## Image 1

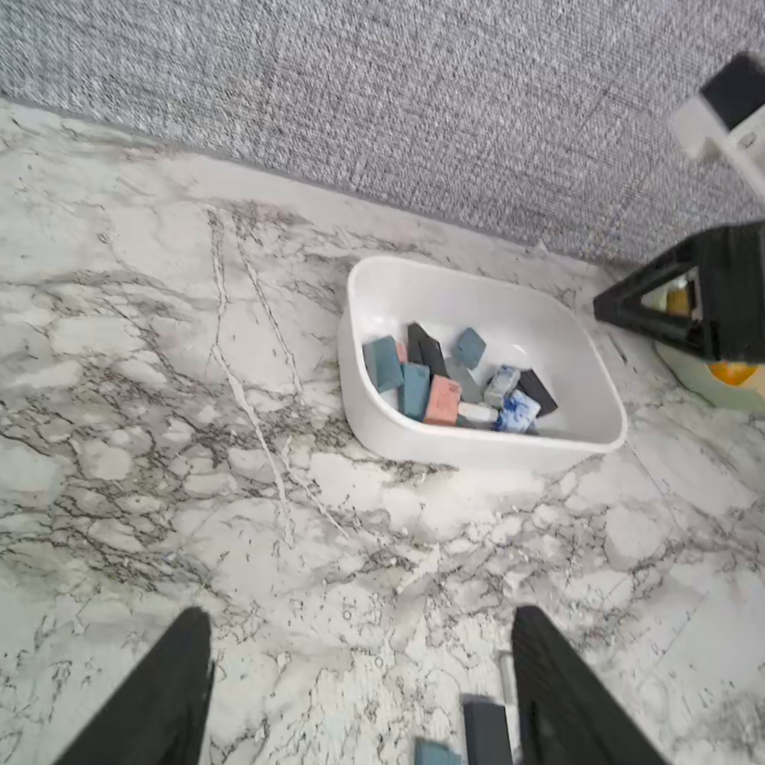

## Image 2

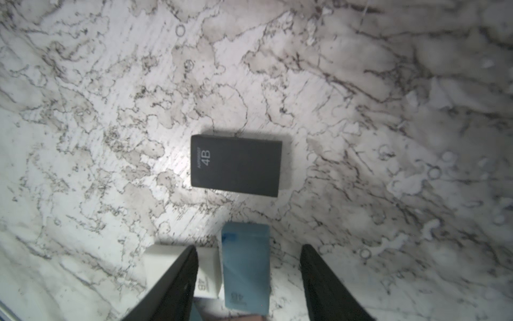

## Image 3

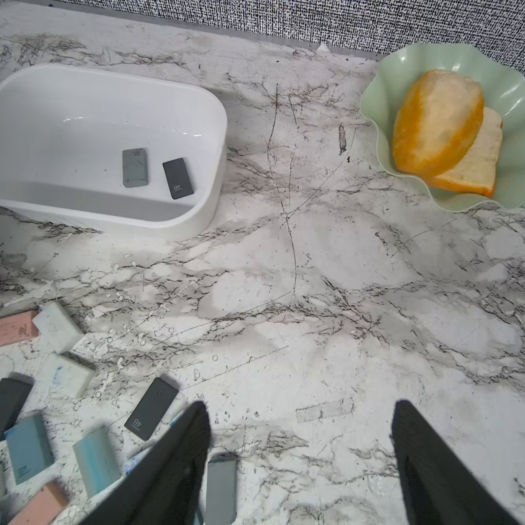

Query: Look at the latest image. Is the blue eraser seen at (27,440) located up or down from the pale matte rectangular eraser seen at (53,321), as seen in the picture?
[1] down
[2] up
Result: 1
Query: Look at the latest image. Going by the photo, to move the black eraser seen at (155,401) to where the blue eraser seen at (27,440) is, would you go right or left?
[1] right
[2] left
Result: 2
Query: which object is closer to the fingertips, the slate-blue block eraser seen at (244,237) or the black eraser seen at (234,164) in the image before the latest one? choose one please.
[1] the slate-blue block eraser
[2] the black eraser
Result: 1
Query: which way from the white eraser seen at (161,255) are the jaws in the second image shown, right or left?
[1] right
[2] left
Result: 1
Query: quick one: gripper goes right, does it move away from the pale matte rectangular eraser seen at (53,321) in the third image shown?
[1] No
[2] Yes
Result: 2
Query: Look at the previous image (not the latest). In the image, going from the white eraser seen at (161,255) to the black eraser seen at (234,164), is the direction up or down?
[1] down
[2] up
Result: 2
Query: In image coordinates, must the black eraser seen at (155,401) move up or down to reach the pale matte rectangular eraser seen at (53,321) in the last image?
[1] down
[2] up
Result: 2
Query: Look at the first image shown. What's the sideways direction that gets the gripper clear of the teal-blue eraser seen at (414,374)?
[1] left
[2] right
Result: 1
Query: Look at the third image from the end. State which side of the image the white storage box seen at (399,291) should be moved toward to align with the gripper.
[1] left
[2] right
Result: 1
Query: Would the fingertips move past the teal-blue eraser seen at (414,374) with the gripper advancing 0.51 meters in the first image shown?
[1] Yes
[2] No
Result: 1
